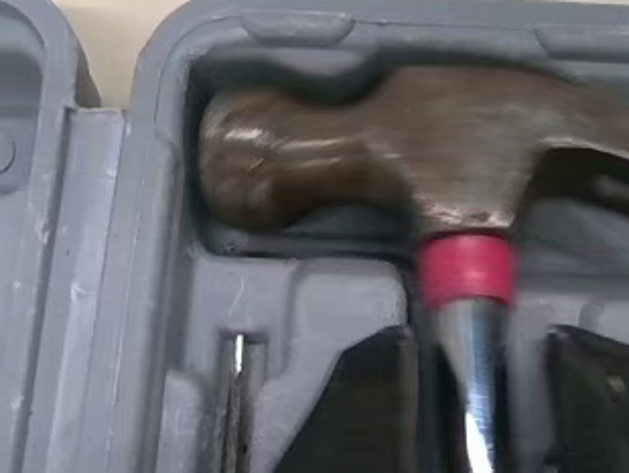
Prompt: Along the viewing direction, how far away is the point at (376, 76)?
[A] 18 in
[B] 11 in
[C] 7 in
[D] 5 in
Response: D

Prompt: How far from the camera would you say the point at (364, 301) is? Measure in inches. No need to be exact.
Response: 4 in

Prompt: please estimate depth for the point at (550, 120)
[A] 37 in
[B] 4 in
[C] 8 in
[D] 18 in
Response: B

